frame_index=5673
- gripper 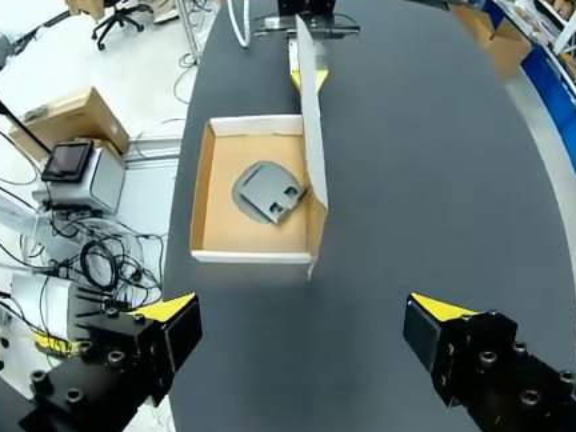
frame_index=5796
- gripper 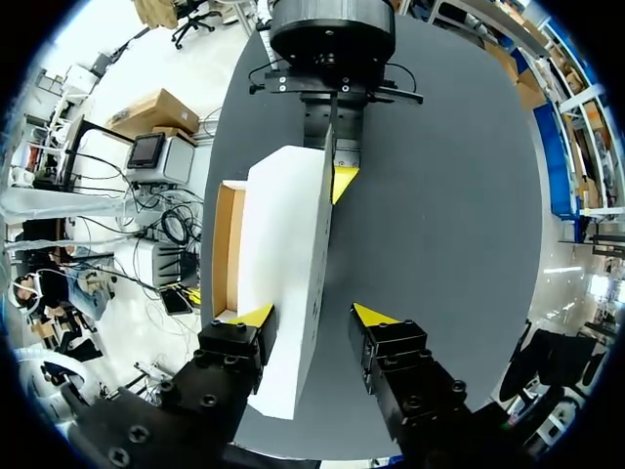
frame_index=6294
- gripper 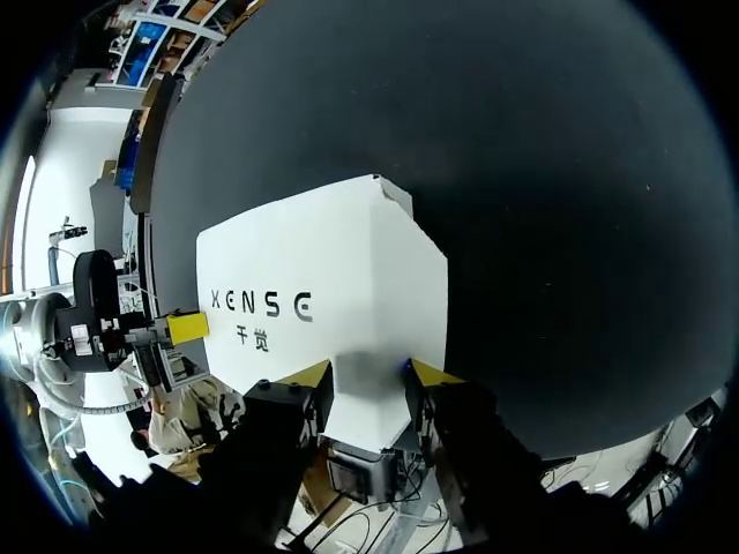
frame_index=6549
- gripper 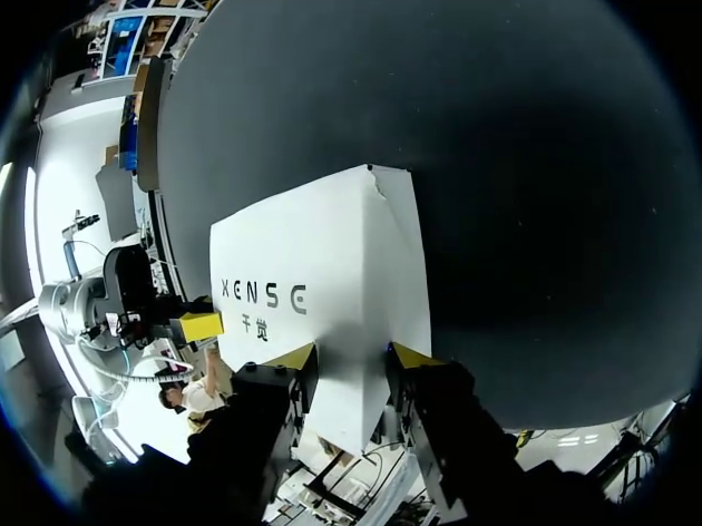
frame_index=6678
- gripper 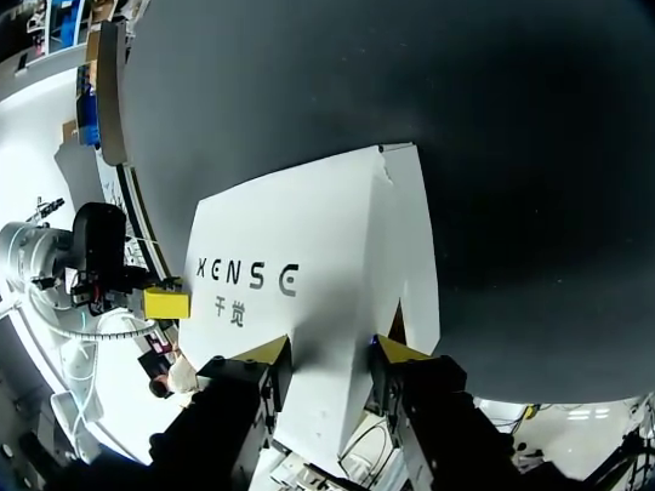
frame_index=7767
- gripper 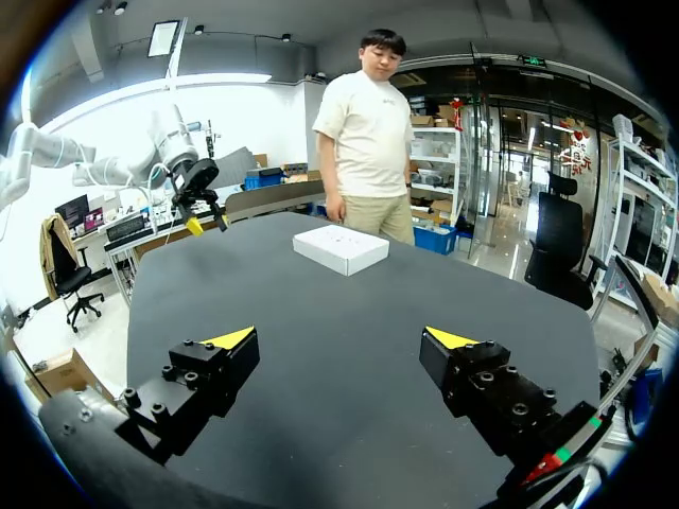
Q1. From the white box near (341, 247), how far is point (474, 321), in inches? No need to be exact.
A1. 12 inches.

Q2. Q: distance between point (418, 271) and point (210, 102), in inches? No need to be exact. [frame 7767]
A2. 147 inches.

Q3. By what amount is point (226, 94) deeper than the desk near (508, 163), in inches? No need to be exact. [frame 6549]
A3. 5 inches.

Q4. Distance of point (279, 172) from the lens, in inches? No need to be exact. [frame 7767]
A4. 93 inches.

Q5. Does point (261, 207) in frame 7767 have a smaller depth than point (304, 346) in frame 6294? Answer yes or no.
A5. No.

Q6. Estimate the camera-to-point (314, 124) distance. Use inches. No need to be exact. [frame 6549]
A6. 6 inches.

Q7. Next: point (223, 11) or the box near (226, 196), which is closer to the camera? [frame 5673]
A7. The box near (226, 196).

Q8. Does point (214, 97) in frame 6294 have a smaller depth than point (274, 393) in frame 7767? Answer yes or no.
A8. No.

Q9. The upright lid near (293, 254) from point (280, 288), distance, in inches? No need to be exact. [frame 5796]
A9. 1 inch.

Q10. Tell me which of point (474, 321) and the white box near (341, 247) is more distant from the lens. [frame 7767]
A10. The white box near (341, 247).

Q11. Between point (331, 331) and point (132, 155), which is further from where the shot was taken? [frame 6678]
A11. Point (132, 155).

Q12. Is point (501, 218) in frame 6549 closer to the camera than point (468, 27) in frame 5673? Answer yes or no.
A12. Yes.

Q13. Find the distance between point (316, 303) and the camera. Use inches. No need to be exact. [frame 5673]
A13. 13 inches.

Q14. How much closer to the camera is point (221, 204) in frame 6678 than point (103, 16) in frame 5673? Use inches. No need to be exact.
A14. 47 inches.

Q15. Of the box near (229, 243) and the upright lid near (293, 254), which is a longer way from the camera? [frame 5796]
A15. The box.

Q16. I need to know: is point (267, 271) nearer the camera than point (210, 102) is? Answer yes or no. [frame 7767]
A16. Yes.

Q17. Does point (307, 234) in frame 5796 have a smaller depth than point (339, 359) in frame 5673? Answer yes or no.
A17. Yes.

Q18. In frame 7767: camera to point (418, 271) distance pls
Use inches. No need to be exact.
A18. 18 inches.

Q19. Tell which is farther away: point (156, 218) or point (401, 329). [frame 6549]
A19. Point (156, 218).

